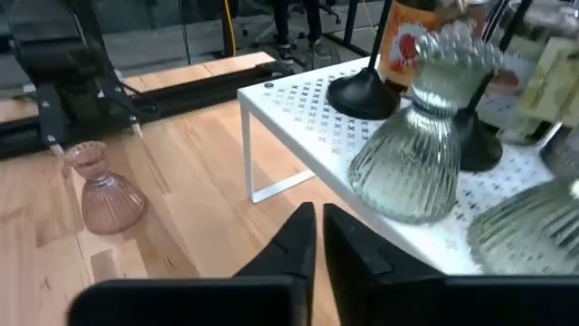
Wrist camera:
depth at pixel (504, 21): 21cm
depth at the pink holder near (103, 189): 32cm
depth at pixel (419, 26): 25cm
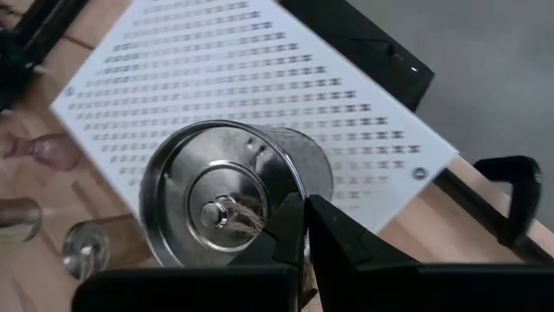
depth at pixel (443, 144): 20cm
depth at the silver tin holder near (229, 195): 13cm
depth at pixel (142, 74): 27cm
